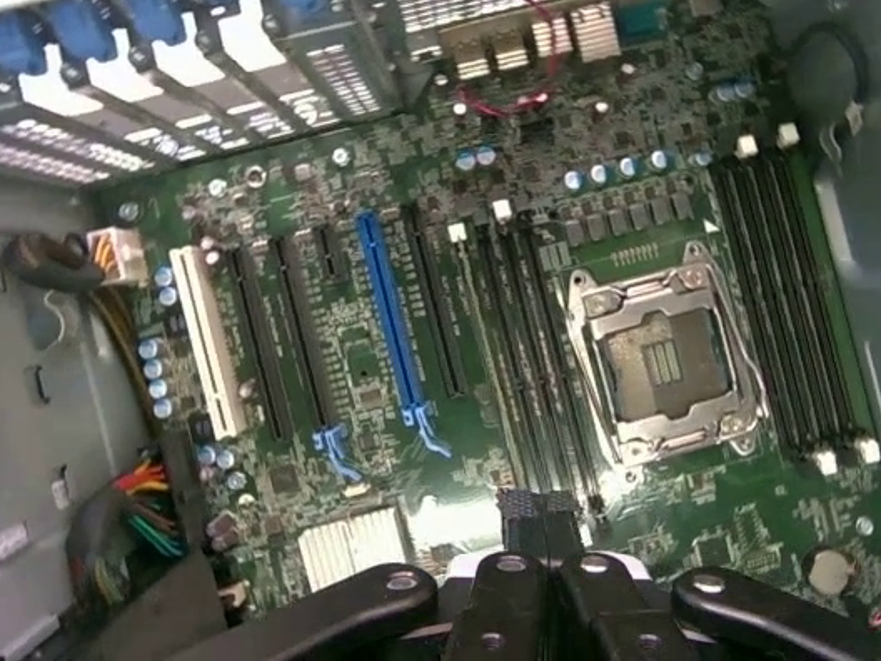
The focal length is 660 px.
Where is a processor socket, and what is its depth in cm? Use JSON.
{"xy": [676, 386], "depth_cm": 30.4}
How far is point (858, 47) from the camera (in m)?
0.255
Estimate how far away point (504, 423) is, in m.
0.300
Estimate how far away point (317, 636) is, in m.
0.079
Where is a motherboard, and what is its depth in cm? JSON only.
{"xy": [424, 311], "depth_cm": 29.7}
